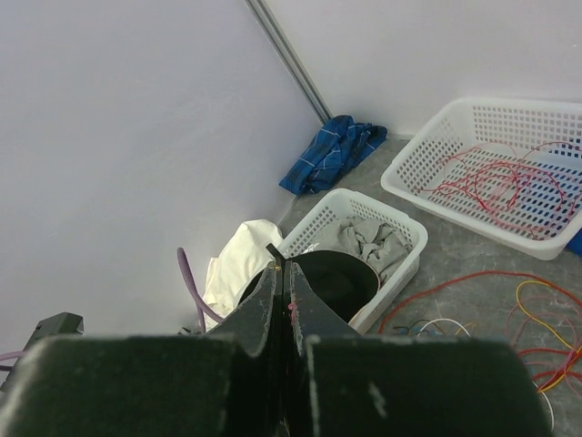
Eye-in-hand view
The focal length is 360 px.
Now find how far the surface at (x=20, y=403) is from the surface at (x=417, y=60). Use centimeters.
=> Just about 82.6 centimeters.
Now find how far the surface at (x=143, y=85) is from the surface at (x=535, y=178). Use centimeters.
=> Just about 78.5 centimeters.
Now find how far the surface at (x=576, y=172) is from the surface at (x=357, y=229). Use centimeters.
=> Just about 38.4 centimeters.
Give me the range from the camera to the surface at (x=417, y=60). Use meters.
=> About 0.725 meters from the camera.
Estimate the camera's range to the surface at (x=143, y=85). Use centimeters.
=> That's 74.0 centimeters.
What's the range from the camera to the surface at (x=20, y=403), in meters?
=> The surface at (x=20, y=403) sits about 0.030 meters away.
